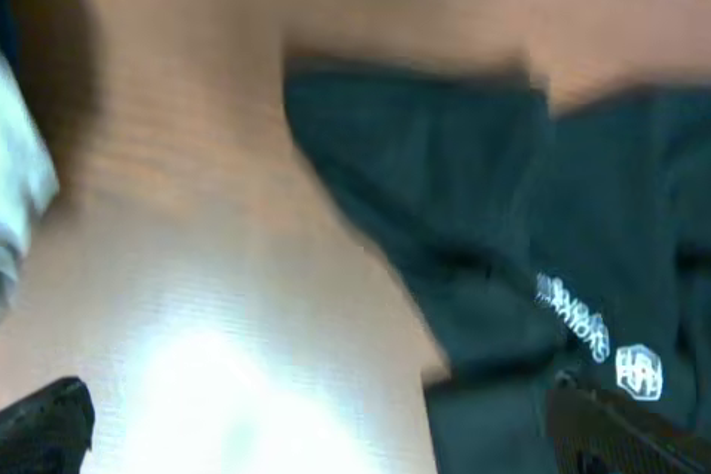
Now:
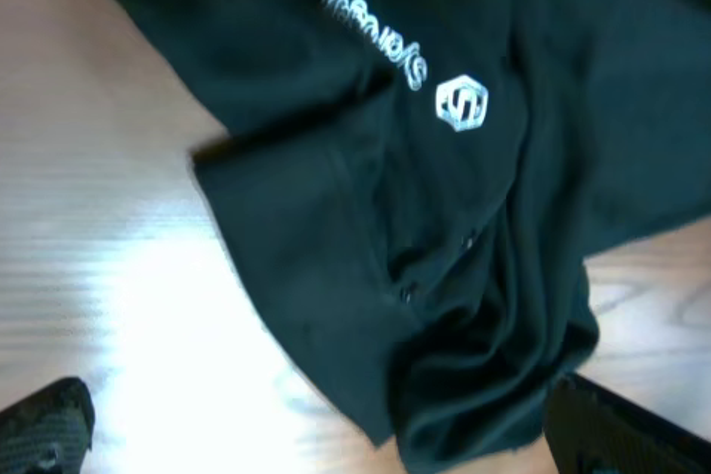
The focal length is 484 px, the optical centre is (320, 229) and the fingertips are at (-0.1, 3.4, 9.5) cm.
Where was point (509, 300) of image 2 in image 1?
out of view
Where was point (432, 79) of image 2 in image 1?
[611, 352]
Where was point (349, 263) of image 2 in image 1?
out of view
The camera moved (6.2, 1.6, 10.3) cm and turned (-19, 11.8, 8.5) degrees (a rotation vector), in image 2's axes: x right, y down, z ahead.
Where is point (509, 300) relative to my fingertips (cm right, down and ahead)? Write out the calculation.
In image 1: out of view, so can't triangulate
Estimated depth ≈ 26.1 cm
Right of the camera = (x − centre x) × depth ÷ focal length = (509 − 320) × 26.1 ÷ 484 = 10.2 cm
Down from the camera = (y − centre y) × depth ÷ focal length = (300 − 229) × 26.1 ÷ 484 = 3.8 cm
From the fingertips = (right, down, depth) − fingertips = (10.2, 3.8, 26.1) − (-0.1, 3.4, 9.5) = (10.3, 0.4, 16.6) cm
If I closed now, would that point be between the fingertips? no
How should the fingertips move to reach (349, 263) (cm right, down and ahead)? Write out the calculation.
In image 1: out of view, so can't triangulate
Estimated depth ≈ 24.9 cm
Right of the camera = (x − centre x) × depth ÷ focal length = (349 − 320) × 24.9 ÷ 484 = 1.5 cm
Down from the camera = (y − centre y) × depth ÷ focal length = (263 − 229) × 24.9 ÷ 484 = 1.7 cm
From the fingertips = (right, down, depth) − fingertips = (1.5, 1.7, 24.9) − (-0.1, 3.4, 9.5) = (1.6, -1.7, 15.4) cm
If I closed now, would that point be between the fingertips? no
